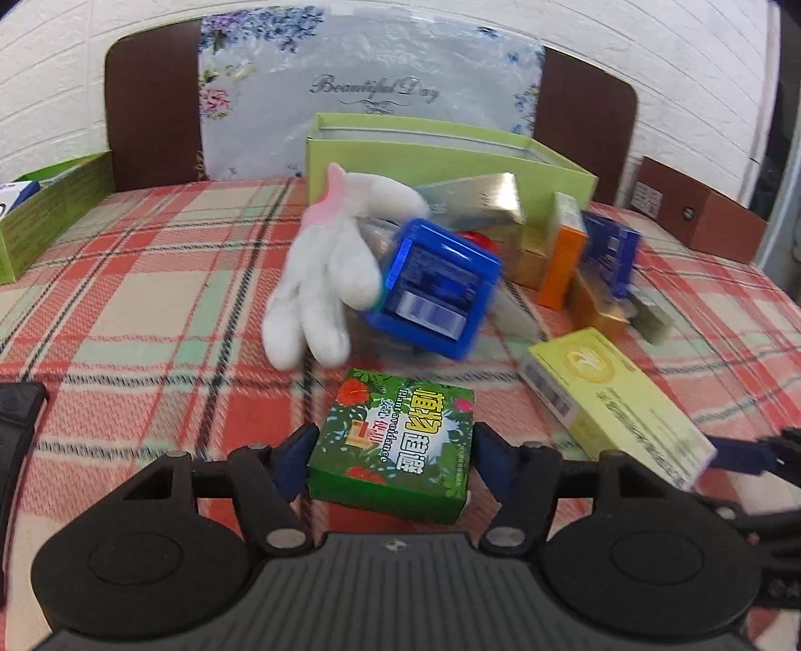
(1) How wide is the blue box @ (440, 281), for grasping purposes, in inches?
Solution: about 2.1 inches
(2) Tell me which of the blue box @ (440, 281) and the small green carton @ (393, 443) sits nearer to the lens.
Solution: the small green carton
(3) what is distance of the brown box @ (705, 220) to the camera
Measure in inches.
Solution: about 16.7 inches
(4) From where this photo was taken, how far away is the white glove, in inches?
Solution: about 7.0 inches
(5) Does the small green carton @ (393, 443) measure less than 1 inch from side to side?
Solution: no
